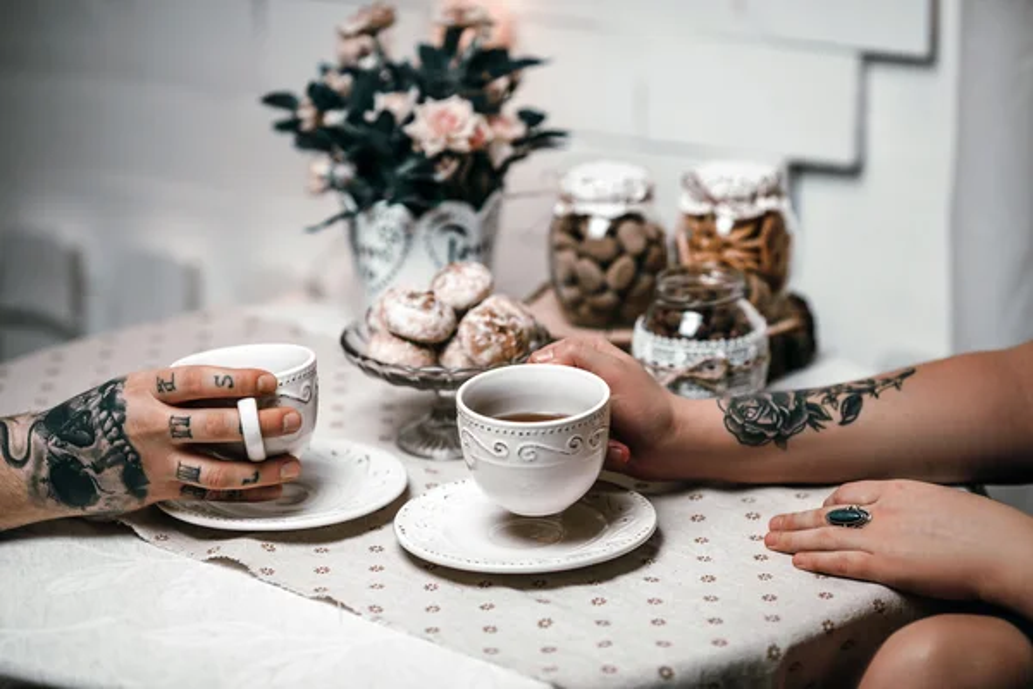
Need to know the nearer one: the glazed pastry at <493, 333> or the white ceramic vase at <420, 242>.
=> glazed pastry
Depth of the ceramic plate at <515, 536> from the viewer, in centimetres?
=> 115.2
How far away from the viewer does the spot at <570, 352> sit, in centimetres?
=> 121.0
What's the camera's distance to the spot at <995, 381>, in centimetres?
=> 123.3
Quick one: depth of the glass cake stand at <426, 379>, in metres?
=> 1.264
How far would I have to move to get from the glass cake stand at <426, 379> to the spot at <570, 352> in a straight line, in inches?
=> 4.5
